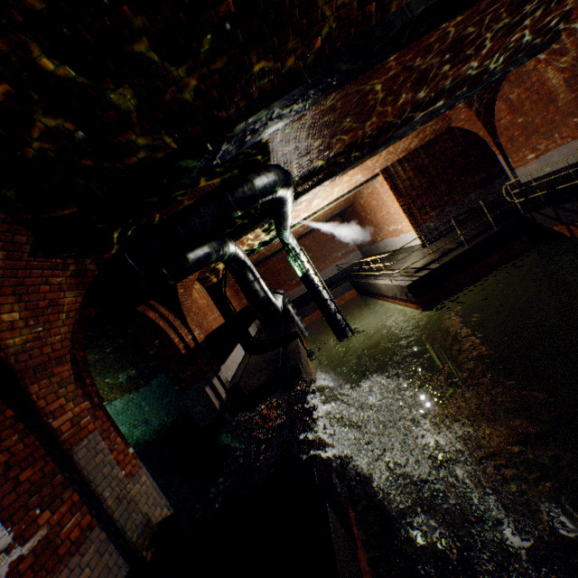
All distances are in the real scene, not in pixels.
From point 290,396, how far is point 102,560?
15.4ft

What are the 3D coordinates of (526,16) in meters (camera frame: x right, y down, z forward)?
(5.20, -5.97, 6.34)

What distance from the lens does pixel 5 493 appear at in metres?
2.74

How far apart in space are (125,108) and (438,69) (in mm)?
6832

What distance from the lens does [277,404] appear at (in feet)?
24.3

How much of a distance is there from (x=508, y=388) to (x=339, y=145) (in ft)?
32.8

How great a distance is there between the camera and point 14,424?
3.13m

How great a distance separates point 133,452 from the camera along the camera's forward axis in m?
4.42

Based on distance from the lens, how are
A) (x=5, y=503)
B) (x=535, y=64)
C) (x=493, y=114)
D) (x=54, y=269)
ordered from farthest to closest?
(x=493, y=114) → (x=535, y=64) → (x=54, y=269) → (x=5, y=503)

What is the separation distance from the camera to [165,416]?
8391 mm

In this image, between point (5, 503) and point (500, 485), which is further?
point (500, 485)

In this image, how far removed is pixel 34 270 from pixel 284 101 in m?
3.37

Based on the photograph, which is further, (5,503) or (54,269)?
(54,269)

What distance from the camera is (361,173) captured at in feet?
39.7

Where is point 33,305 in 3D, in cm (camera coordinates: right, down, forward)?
(-295, 19, 334)

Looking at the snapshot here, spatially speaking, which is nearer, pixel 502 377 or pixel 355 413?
pixel 502 377

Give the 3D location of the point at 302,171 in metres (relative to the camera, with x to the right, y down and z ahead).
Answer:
(0.32, -2.90, 7.11)

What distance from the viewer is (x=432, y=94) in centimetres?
721

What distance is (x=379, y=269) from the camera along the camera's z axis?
1664cm

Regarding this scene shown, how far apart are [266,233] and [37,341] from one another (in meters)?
9.62

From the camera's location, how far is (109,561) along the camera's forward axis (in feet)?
10.6

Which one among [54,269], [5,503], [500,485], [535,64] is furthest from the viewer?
[535,64]

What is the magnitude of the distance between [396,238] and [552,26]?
881 cm
